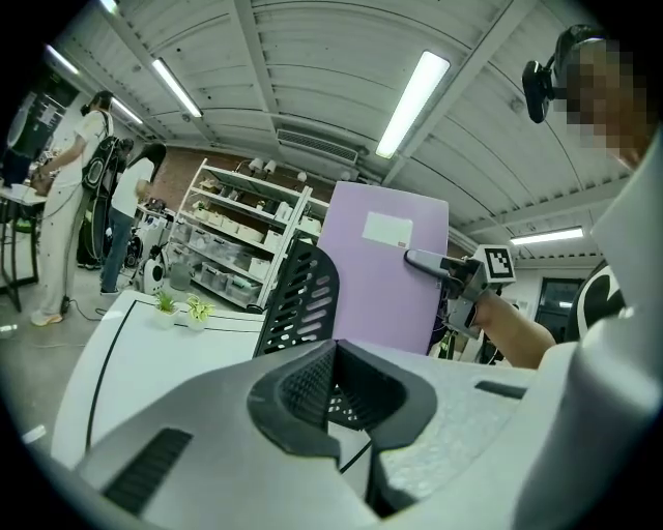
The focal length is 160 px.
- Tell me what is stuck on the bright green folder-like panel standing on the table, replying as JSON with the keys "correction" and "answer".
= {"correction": "The panel is light purple, not bright green.", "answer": "a pale rectangular label"}
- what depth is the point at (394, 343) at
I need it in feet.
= 0.8
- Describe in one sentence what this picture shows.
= A wide-angle view from a gripper shows a workshop-like room with a white table, storage shelves, and several people, one of whom is close by on the right near a second gripper device.
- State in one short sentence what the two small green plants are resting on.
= The two small plants are on the white table.
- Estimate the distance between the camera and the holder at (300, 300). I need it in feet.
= 0.9
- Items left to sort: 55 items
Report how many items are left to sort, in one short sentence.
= There are 55 items left to sort.
